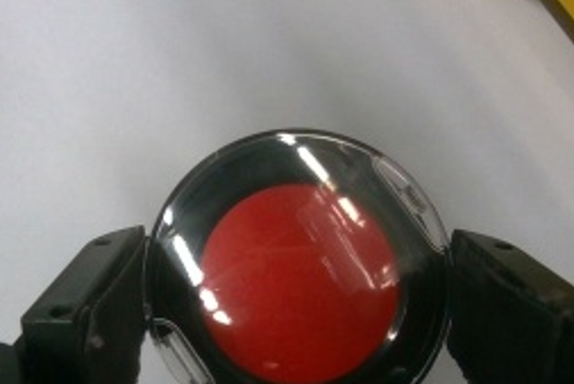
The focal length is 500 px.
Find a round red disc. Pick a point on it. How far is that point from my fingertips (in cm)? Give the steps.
Where the fingertips would meet: pixel (285, 266), depth ≈ 11.2 cm
Round red disc: pixel (298, 285), depth ≈ 8.2 cm
Forward = object depth - fingertip depth = 8.2 - 11.2 = -3.0 cm
Right of the fingertips ≈ 0.0 cm
Down from the fingertips ≈ 0.1 cm
Distance = √(forward² + right² + down²) = √((-3.0)² + 0.0² + 0.1²) = 3.0 cm
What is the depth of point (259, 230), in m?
0.083
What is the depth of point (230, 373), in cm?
8.1
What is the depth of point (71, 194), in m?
0.168
